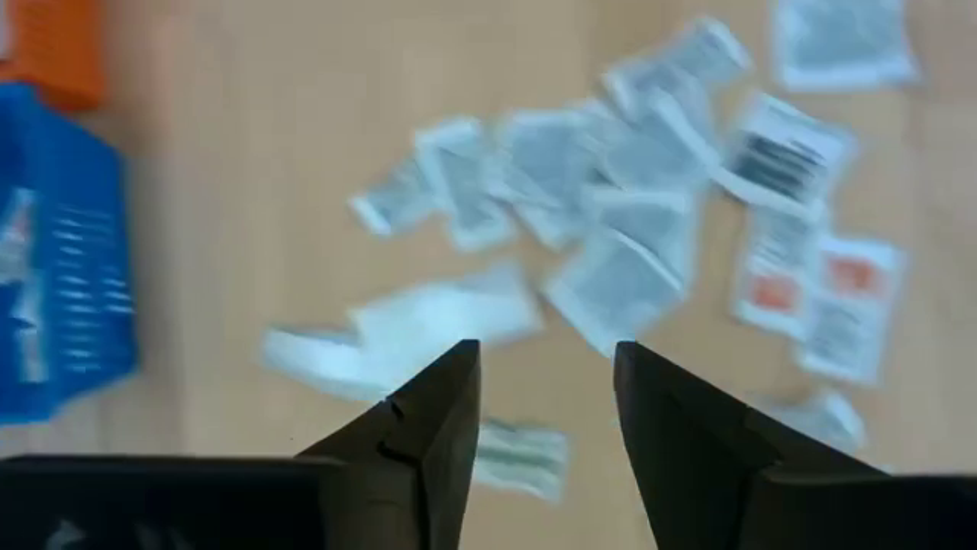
### Please report the left/right offset of the orange bin at [52, 61] from the gripper. Give it in millimetres. Just the number. Use signs: + is right.
-227

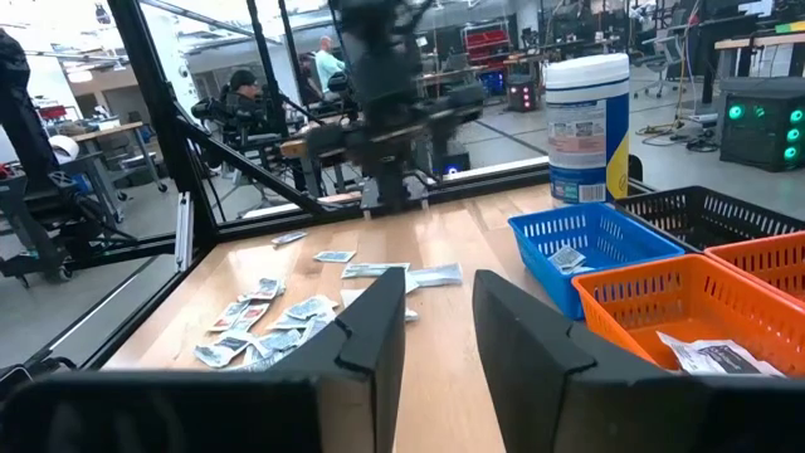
### Please report the left/right offset of the orange bin at [681, 296] from the gripper. Give it in millimetres. Just the number. Positive means right.
233

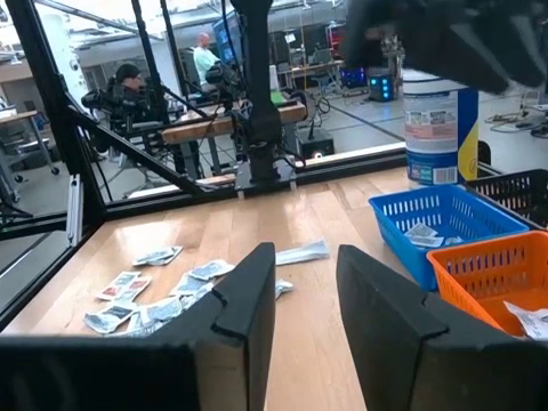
### Please report the left/right offset of the orange bin at [528, 270] from the gripper. Give it in millimetres. Just the number. Use signs: + is right.
242

